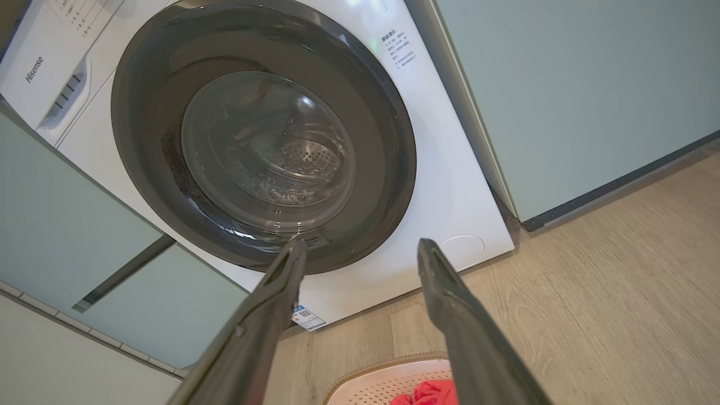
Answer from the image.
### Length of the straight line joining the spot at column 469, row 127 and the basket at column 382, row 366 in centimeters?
44.3

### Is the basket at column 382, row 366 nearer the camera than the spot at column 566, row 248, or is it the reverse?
basket at column 382, row 366

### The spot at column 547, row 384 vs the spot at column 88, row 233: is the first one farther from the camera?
No

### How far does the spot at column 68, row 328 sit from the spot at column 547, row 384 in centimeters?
130.6

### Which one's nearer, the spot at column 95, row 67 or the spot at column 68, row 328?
spot at column 95, row 67

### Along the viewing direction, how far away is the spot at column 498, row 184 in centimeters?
54.6

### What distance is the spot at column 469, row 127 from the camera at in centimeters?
48.6

